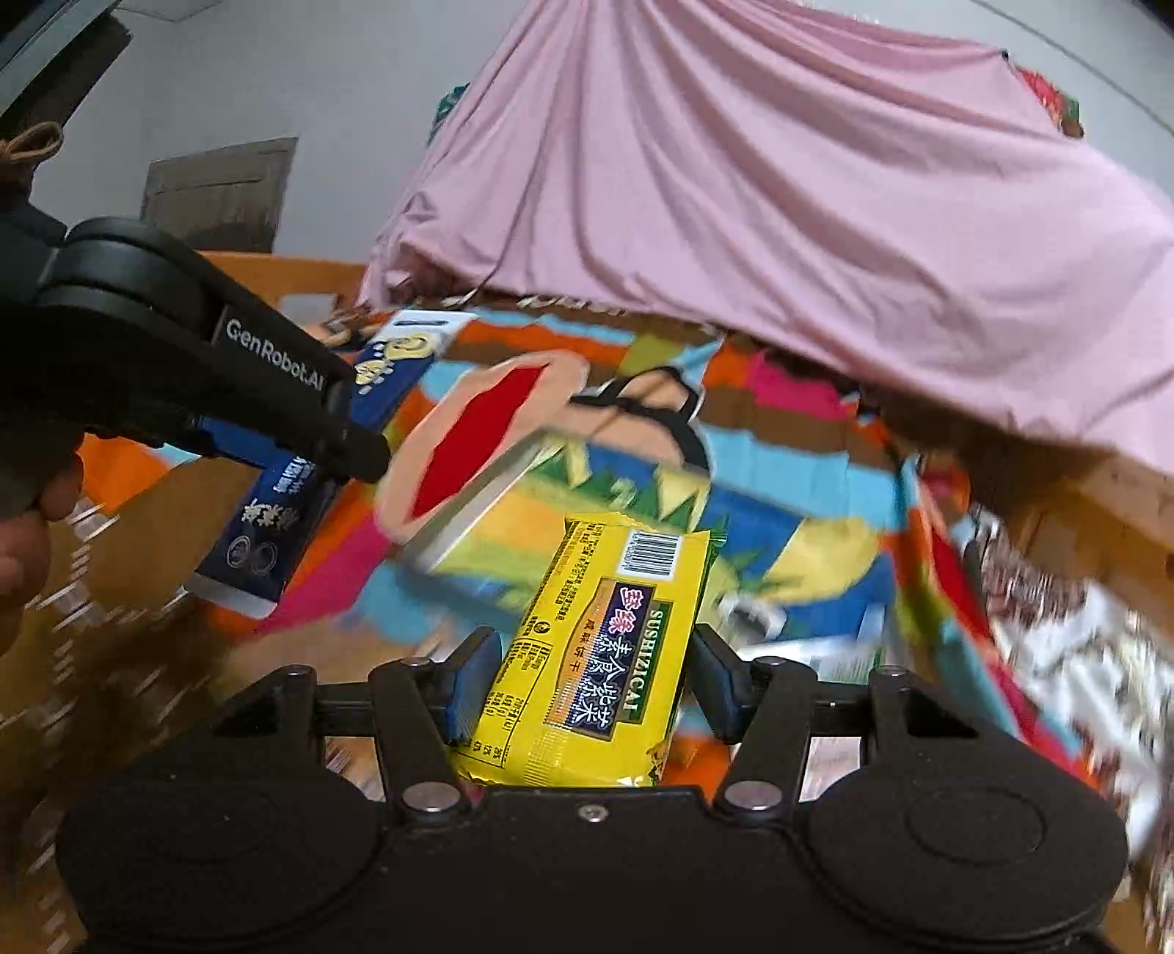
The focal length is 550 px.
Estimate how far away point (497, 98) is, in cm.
80.8
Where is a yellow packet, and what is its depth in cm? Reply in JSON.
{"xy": [585, 693], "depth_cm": 11.8}
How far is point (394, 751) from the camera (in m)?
0.065
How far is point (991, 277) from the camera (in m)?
0.526
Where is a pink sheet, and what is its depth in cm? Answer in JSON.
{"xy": [870, 200], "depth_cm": 60.6}
